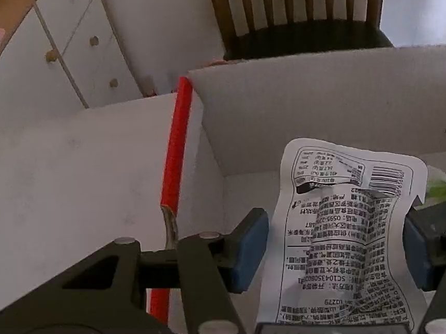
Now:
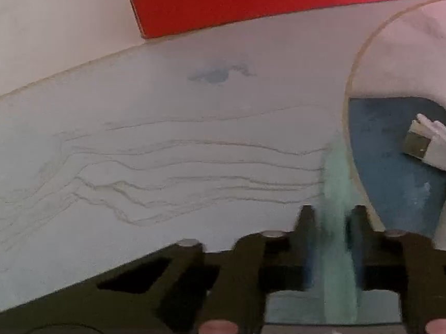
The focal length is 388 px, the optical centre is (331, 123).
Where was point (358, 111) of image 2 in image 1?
out of view
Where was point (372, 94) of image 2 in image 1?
out of view
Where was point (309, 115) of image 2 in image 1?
out of view
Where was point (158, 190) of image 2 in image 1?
out of view
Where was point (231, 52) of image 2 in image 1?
out of view
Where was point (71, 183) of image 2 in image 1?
out of view
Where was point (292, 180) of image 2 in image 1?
out of view
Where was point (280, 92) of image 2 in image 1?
out of view
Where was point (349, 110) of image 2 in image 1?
out of view
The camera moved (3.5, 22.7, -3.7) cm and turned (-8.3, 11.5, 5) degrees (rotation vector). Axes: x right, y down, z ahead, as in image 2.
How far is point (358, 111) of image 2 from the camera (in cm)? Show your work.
Match in image 1: out of view, so can't triangulate
Estimated depth ≈ 20.8 cm
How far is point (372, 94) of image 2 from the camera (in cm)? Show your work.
Match in image 1: out of view, so can't triangulate
Estimated depth ≈ 21.5 cm
